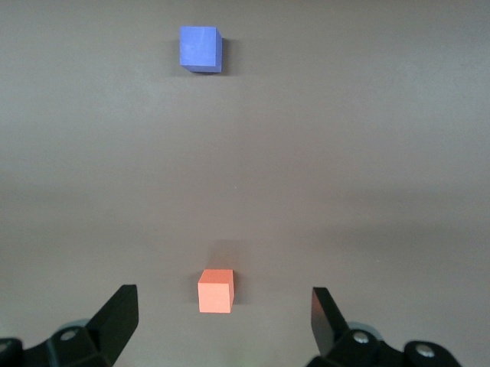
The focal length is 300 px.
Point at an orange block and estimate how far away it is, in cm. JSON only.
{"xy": [216, 290], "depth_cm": 56.8}
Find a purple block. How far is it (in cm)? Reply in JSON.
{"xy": [200, 50], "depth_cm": 47.8}
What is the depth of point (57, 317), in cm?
67.1
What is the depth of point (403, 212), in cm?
56.9
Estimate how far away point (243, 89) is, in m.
0.546
